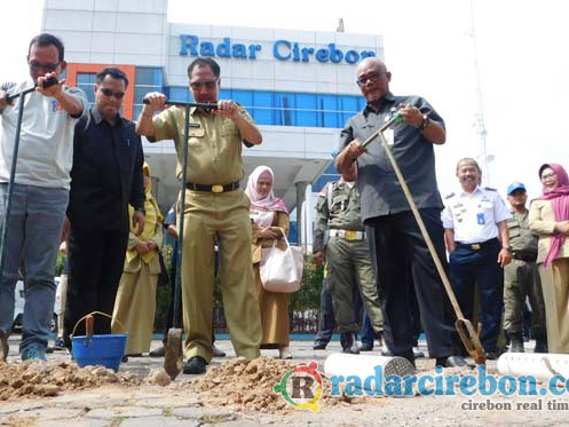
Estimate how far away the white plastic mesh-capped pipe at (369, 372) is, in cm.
231.2
